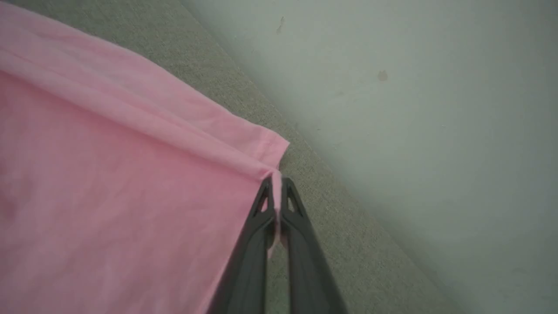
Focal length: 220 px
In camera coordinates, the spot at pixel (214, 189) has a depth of 18 cm.
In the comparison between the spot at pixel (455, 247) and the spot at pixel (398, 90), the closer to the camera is the spot at pixel (398, 90).
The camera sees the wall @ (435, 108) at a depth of 20 cm.
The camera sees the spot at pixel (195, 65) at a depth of 17 cm.
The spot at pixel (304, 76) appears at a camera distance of 27 cm.
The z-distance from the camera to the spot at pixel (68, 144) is 15 cm.
